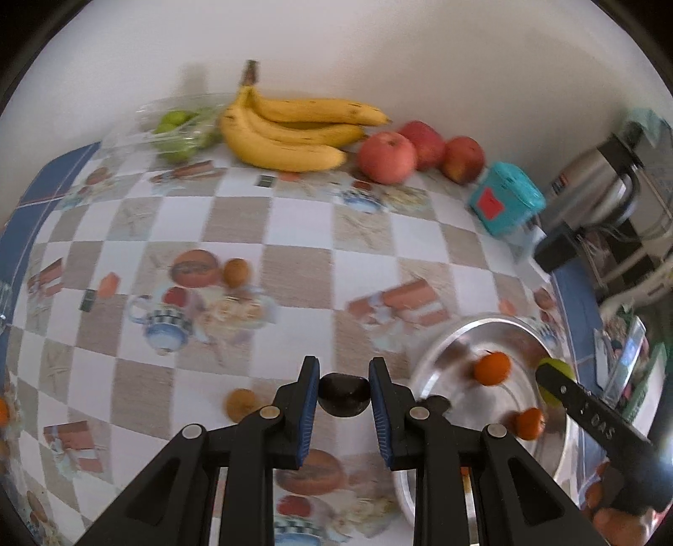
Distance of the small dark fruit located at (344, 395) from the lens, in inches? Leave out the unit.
4.4
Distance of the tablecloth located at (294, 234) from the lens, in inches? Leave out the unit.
9.7
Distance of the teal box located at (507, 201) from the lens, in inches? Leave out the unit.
10.7
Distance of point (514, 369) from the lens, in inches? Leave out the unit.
9.2
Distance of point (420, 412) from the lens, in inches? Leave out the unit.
3.1
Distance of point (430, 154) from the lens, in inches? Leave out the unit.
12.3
